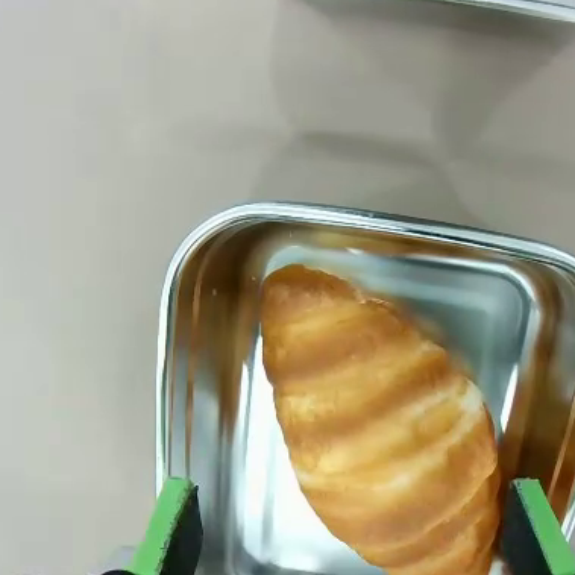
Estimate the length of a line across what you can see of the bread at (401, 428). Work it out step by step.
Actual size ≈ 6.2 cm
Endpoints: (292, 465), (482, 402)
Size in pixels = √((482 − 292)² + (465 − 402)²) = 200 px
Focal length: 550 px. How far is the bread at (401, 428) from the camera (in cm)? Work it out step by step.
Depth = focal length × actual size ÷ size in pixels = 550 × 6.2 ÷ 200 = 17.1 cm
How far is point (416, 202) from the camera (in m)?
0.186
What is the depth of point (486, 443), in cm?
16.7
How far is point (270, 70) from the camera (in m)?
0.178
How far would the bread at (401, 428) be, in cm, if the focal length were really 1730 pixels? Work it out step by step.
Depth = focal length × actual size ÷ size in pixels = 1730 × 6.2 ÷ 200 = 53.6 cm
